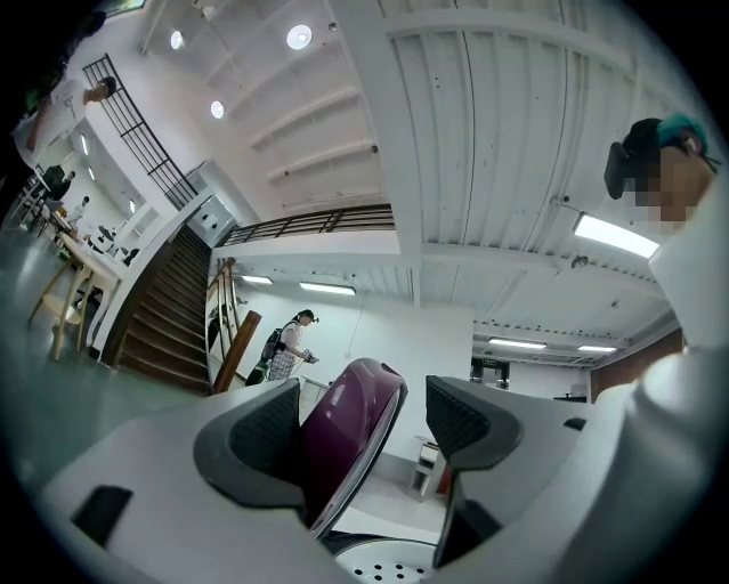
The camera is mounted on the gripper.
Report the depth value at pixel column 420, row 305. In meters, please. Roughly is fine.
about 2.87 meters
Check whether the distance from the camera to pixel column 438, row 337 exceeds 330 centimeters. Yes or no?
no
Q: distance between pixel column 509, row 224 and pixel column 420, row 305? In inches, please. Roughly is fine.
about 72 inches
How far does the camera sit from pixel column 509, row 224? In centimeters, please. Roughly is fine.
about 139 centimeters
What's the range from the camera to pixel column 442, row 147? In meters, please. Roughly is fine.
about 1.09 meters
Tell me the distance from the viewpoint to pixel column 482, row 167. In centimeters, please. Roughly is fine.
about 109 centimeters
